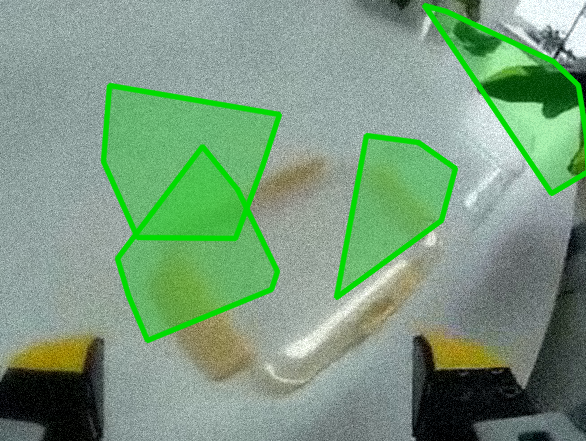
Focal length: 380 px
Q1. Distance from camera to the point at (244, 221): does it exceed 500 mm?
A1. nope

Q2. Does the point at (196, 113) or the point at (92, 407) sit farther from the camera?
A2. Looks like the point at (196, 113).

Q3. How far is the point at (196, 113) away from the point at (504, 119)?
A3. My estimate is 537 mm.

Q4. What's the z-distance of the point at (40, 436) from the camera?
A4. It's about 54 mm away.

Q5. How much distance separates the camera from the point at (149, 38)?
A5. That's 351 mm.

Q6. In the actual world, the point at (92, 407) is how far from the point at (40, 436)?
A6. About 24 mm, straight-line.

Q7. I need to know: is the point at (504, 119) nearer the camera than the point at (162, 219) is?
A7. nope

